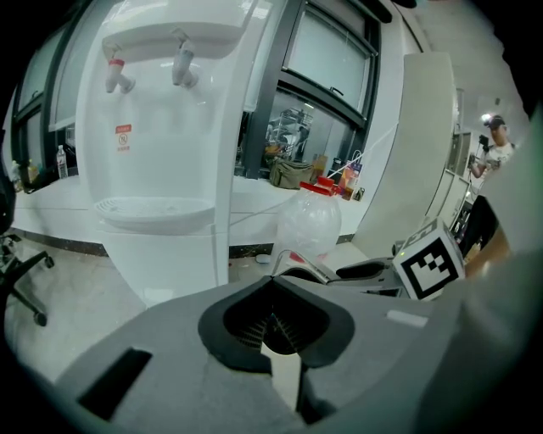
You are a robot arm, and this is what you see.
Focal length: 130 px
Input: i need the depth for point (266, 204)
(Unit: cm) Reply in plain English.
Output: The depth is 58.6 cm.
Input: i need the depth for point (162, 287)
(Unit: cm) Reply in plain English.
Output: The depth is 25.2 cm.
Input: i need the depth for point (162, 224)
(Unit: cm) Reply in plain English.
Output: The depth is 16.2 cm.
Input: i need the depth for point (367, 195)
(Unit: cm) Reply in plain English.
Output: The depth is 90.6 cm.
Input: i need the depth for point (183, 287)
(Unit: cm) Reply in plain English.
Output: The depth is 27.6 cm.
